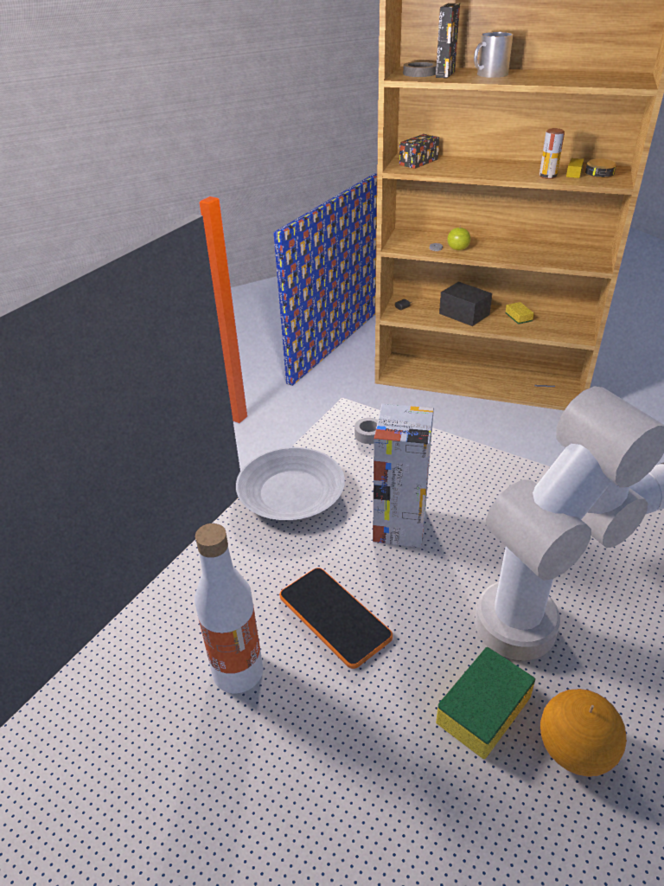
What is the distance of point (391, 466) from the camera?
86.7 cm

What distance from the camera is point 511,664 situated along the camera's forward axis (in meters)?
0.759

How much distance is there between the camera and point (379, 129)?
2087 mm

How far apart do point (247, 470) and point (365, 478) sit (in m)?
0.183

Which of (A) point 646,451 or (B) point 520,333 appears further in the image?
(B) point 520,333

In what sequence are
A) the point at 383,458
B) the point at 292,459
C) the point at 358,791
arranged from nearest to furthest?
the point at 358,791 → the point at 383,458 → the point at 292,459

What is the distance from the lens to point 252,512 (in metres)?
1.013

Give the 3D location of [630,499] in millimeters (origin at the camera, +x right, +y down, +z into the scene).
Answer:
(350, 66, 799)

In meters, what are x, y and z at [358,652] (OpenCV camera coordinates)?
(0.031, 0.249, 0.811)

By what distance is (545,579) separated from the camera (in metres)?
0.716

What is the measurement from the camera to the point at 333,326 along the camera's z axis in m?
2.798

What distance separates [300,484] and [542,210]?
169.5cm

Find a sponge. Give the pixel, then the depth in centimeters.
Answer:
[485,702], 72.5 centimeters

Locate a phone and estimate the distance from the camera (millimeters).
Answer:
(336, 617), 852 millimeters

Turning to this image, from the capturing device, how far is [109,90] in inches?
104.25

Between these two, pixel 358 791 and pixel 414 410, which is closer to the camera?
pixel 358 791

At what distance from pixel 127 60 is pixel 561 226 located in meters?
1.756

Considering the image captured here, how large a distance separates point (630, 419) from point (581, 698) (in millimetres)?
284

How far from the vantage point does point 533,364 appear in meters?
2.666
